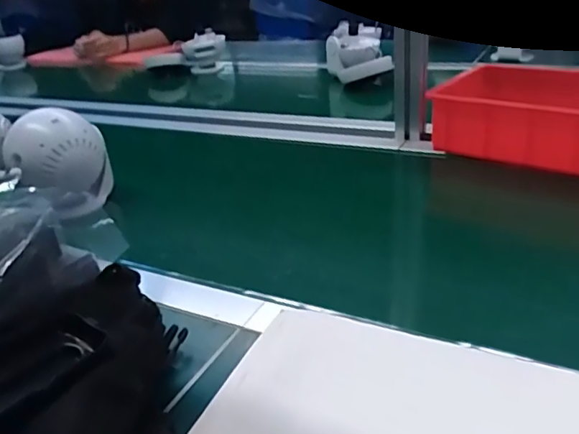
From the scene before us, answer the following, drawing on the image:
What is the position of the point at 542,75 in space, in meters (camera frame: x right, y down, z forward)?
(0.379, -0.211, 0.798)

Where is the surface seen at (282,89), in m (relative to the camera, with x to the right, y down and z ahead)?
(-0.016, -0.300, 1.253)

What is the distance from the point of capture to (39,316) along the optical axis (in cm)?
40.8

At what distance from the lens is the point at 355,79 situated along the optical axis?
1.133 m

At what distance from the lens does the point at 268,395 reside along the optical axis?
0.381 m

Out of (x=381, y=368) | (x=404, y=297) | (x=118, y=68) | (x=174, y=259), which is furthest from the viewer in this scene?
(x=118, y=68)

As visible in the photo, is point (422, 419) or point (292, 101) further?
point (292, 101)

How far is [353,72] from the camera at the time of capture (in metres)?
1.127

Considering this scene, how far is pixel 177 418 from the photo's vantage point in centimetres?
36.8

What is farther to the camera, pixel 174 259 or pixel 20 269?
pixel 174 259

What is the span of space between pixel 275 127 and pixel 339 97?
25.2 cm

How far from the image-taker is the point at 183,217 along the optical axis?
83.6 centimetres

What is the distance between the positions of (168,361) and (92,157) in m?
0.352

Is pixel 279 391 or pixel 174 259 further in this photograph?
pixel 174 259

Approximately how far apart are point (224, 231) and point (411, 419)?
55.2 cm

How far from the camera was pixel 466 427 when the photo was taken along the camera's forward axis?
35.3cm

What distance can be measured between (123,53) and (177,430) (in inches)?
57.91

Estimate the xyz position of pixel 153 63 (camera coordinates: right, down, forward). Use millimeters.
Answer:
(-339, -382, 1329)

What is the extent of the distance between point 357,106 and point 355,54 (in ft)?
0.387

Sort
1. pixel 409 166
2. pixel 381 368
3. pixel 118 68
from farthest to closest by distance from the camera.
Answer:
pixel 118 68 → pixel 409 166 → pixel 381 368

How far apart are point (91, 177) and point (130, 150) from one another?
0.228 m

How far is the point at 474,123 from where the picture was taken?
0.701m

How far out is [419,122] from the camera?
79.8 centimetres
